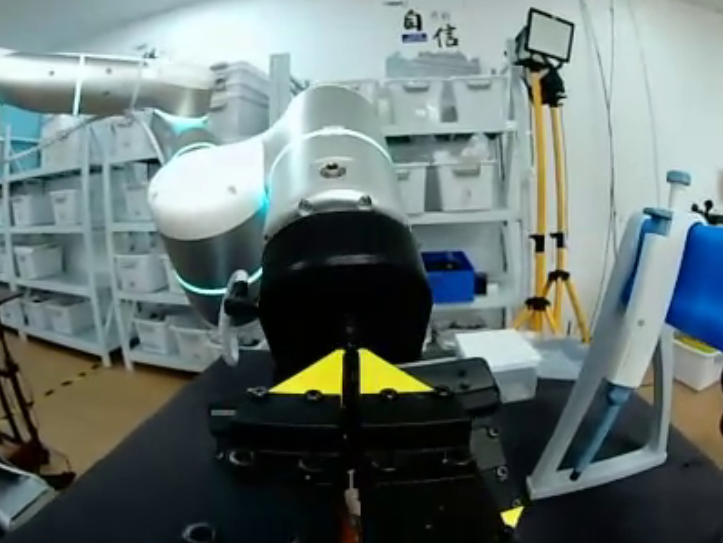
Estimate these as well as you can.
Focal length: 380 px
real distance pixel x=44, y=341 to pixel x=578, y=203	4163mm
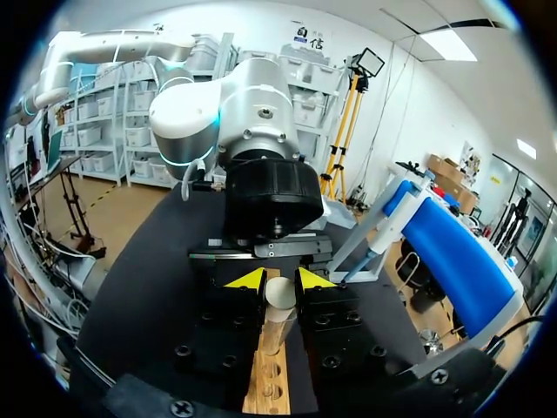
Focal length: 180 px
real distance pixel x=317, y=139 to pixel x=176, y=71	2008mm
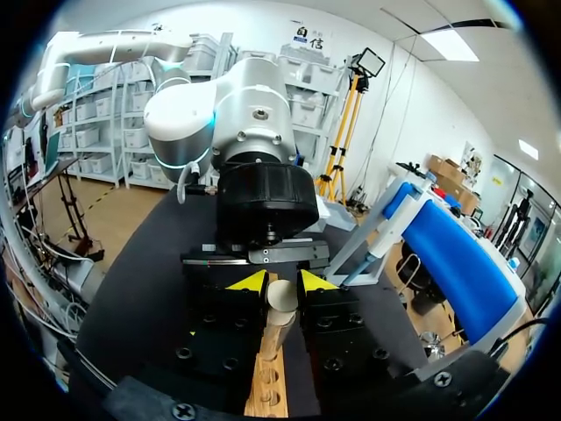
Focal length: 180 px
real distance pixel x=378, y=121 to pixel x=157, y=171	2838mm
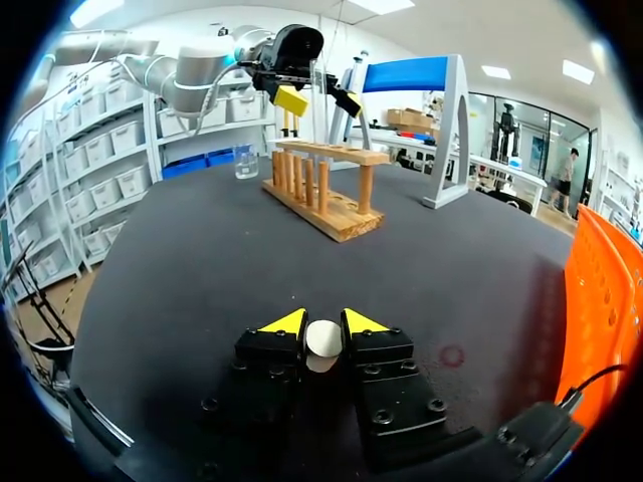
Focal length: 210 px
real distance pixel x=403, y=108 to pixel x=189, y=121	3499mm
